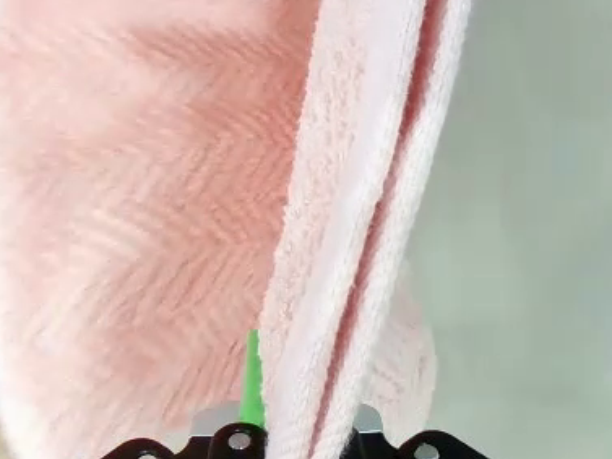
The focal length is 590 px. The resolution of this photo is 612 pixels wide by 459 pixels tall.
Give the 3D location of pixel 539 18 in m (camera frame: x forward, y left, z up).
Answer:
(0.418, -0.185, 0.164)

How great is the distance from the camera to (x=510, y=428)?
464 mm

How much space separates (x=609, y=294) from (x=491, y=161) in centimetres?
14.4

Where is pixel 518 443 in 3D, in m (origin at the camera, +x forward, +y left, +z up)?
(0.463, -0.183, -0.185)

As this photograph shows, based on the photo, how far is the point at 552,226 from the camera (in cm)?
43.6

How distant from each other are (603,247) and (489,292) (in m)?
0.099

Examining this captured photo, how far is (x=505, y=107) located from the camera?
437 mm

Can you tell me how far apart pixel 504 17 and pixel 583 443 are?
14.18 inches

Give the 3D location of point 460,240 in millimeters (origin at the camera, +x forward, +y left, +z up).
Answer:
(462, -124, -10)

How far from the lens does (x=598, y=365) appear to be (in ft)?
1.423

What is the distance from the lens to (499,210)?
1.471ft

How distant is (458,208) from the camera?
1.507 feet

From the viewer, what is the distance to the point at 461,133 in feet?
1.480

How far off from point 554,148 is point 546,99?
38 millimetres

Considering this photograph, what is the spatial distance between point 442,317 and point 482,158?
0.133m

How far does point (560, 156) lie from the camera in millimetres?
426

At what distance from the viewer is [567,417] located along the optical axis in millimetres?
446
